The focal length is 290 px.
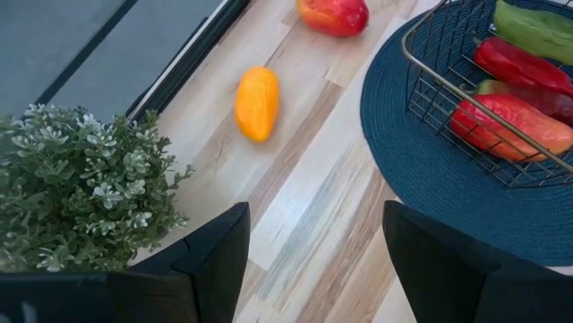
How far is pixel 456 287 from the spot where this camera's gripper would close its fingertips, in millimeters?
53

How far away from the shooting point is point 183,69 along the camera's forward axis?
0.459 m

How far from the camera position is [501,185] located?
35.2cm

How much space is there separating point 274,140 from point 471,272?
36.2 cm

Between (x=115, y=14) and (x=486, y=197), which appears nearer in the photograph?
(x=486, y=197)

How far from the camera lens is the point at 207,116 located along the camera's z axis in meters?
0.438

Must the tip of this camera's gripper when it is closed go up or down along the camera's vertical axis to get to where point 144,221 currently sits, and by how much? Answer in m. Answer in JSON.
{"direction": "down", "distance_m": 0.028}

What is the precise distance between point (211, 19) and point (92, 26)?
174.4cm

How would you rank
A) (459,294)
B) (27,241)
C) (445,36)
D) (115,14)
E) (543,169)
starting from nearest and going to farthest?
(459,294)
(27,241)
(543,169)
(445,36)
(115,14)

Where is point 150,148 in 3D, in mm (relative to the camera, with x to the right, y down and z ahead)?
(-143, -16, 298)

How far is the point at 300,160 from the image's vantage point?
1.310 ft

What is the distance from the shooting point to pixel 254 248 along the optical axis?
37.1 cm

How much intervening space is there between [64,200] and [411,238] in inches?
9.74

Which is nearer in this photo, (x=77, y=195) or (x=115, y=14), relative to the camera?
(x=77, y=195)

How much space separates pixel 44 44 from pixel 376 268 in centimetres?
228.3

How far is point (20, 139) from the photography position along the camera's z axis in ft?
0.684

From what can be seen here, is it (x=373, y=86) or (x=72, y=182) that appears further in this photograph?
(x=373, y=86)

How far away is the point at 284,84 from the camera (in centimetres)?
43.8

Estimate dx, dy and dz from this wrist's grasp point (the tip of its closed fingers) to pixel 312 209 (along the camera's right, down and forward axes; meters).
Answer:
(0.020, 0.039, 0.267)

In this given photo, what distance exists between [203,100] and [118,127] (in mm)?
188

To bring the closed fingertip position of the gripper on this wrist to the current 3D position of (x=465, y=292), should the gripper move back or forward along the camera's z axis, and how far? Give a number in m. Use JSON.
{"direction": "back", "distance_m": 0.047}

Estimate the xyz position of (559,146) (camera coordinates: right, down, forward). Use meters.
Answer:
(0.293, -0.019, 0.312)

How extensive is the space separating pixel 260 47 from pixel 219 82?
86 millimetres

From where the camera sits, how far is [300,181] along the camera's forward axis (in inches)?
15.35

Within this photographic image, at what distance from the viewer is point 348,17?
1.349 ft

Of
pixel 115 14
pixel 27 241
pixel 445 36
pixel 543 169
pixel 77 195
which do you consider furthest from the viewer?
pixel 115 14

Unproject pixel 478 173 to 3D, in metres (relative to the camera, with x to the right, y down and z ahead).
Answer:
(0.237, 0.011, 0.360)
